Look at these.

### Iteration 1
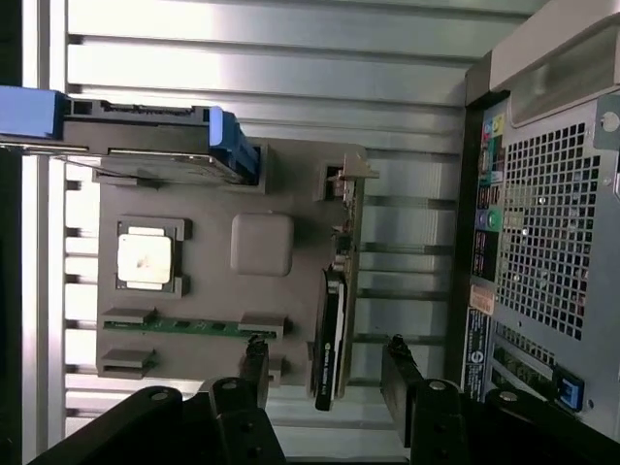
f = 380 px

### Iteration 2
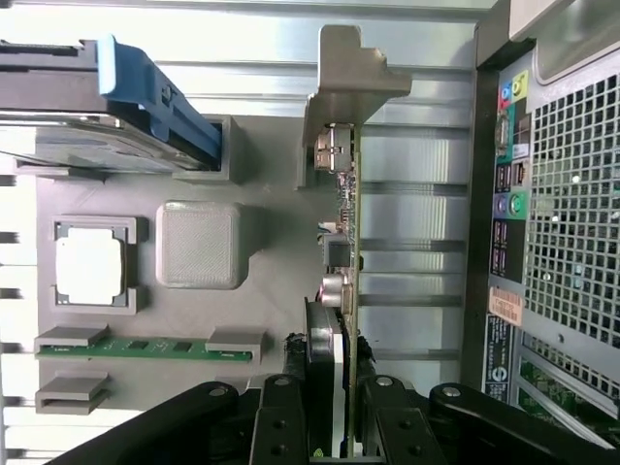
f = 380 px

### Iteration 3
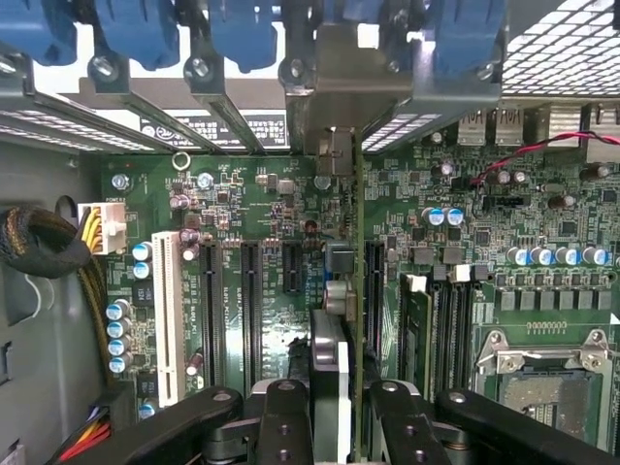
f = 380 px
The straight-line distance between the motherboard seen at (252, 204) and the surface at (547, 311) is 6.5 inches.
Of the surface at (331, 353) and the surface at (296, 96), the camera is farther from the surface at (331, 353).
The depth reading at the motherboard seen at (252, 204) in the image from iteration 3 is 7.5 inches.
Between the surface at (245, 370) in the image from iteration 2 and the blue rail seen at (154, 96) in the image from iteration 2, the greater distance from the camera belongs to the surface at (245, 370) in the image from iteration 2.
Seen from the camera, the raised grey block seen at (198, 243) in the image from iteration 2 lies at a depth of 4.8 inches.
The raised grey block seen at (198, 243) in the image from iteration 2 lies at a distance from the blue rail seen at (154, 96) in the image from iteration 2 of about 1.9 inches.
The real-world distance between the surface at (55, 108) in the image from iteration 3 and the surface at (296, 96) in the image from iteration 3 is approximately 2.4 inches.
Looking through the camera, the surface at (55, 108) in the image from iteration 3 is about 3.8 inches away.
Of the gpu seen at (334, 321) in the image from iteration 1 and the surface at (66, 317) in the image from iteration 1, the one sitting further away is the surface at (66, 317) in the image from iteration 1.
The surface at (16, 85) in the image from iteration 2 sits 4.3 inches from the camera.
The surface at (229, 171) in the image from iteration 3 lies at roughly 7.5 inches from the camera.
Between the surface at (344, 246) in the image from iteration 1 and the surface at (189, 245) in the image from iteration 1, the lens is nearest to the surface at (344, 246) in the image from iteration 1.
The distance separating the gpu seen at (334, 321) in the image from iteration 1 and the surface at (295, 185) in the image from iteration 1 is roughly 4.8 inches.
